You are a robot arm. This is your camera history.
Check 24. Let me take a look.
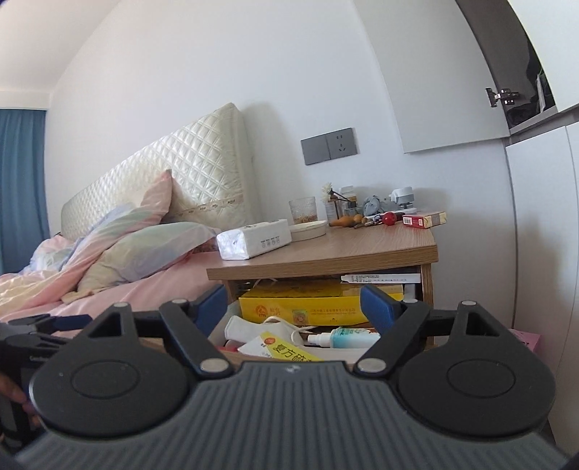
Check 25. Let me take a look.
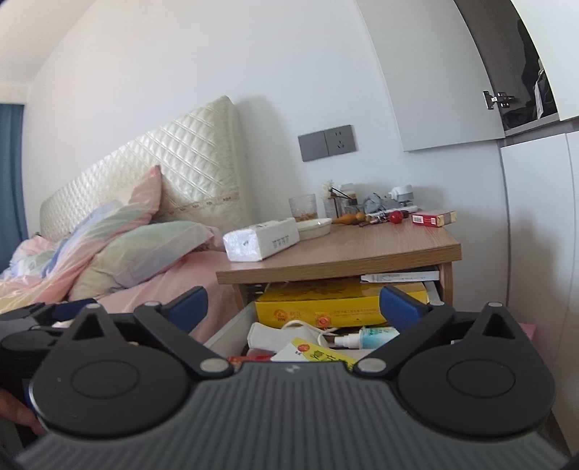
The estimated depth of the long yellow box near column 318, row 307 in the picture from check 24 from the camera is 39 cm.
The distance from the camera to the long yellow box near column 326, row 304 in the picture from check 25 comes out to 39 cm.
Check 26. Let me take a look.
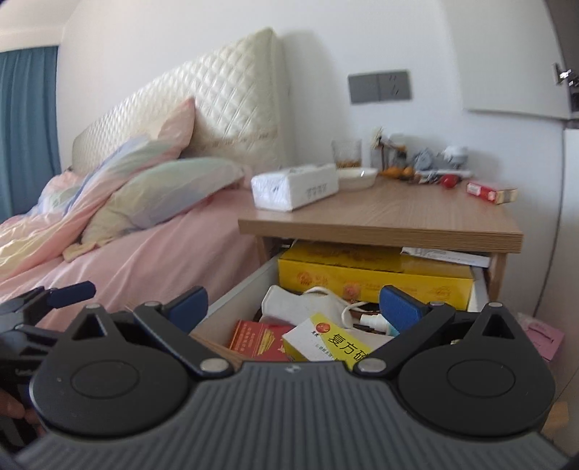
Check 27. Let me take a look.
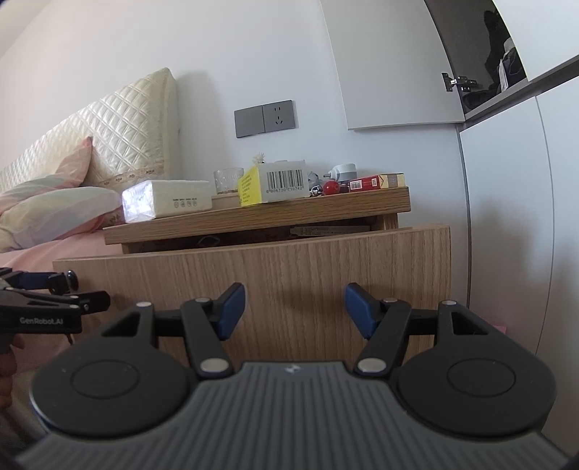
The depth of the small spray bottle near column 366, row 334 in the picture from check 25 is 34 cm.
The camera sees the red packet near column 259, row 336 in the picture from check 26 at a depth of 29 cm.
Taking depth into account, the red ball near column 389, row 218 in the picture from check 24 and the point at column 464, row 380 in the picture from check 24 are 54 cm apart.
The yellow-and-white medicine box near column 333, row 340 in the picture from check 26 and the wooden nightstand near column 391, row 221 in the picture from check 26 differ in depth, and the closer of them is the yellow-and-white medicine box.
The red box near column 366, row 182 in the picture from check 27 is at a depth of 39 cm.
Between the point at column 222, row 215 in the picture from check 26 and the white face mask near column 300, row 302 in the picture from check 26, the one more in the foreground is the white face mask near column 300, row 302 in the picture from check 26.
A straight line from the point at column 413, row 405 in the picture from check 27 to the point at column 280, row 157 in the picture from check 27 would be 71 cm long.
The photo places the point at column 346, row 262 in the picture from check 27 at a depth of 15 cm.
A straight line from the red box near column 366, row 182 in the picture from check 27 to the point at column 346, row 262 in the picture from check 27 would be 27 cm long.
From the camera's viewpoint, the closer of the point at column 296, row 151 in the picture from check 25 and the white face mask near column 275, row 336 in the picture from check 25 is the white face mask near column 275, row 336 in the picture from check 25.
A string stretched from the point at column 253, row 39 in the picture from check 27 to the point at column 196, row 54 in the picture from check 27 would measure 19 cm.
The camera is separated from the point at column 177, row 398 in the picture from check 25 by 4 cm.
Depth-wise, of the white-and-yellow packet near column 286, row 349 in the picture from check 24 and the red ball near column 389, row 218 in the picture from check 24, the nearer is the white-and-yellow packet.
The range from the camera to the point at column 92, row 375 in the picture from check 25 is 4 cm.
